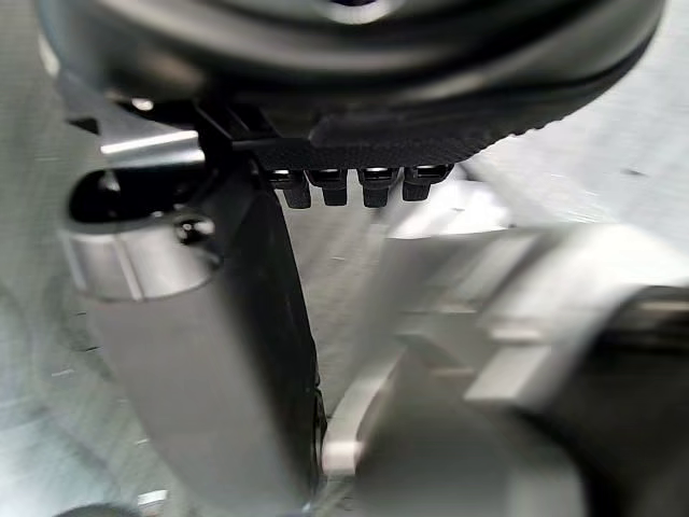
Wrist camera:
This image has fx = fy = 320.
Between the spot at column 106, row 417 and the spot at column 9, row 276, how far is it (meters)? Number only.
0.397

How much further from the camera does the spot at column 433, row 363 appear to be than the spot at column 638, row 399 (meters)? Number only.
0.064

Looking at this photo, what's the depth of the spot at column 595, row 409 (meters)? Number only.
0.092

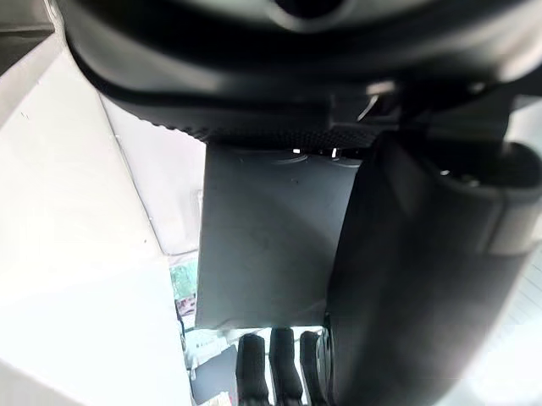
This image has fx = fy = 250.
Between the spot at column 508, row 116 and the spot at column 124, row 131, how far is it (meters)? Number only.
0.702

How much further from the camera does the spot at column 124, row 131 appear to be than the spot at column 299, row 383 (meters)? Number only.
0.448

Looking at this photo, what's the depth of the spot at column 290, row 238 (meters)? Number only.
0.085

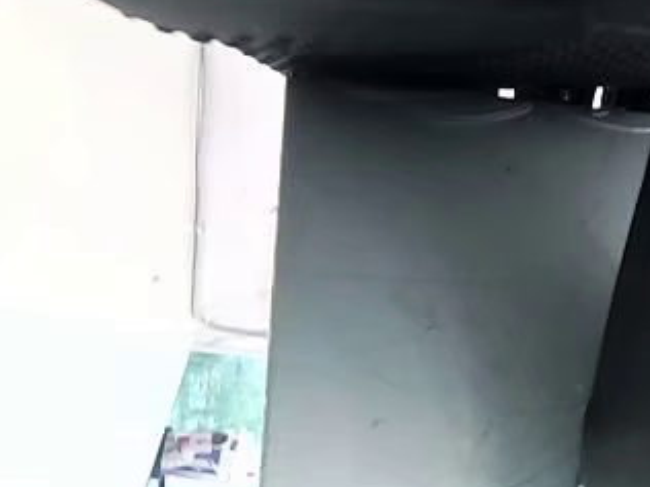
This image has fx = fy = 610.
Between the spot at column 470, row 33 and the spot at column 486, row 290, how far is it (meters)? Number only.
0.037

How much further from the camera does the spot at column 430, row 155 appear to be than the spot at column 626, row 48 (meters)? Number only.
0.023

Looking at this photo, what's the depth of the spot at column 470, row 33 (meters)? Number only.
0.060

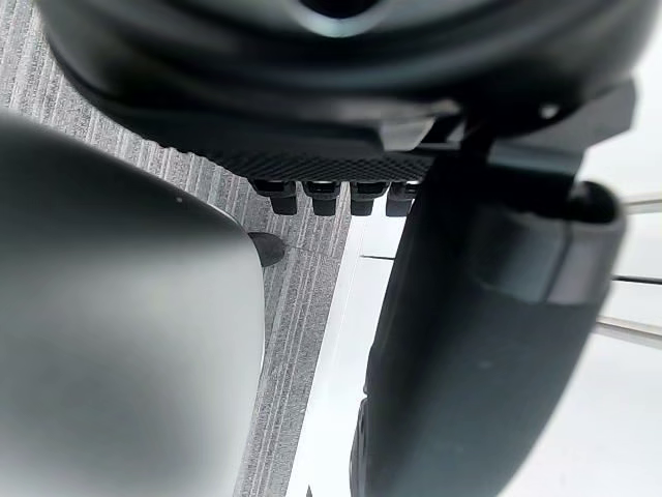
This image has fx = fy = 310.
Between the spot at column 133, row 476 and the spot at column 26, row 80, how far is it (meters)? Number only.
0.731

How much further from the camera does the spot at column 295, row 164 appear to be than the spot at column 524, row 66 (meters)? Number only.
0.029

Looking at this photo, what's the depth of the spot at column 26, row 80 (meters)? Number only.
0.494

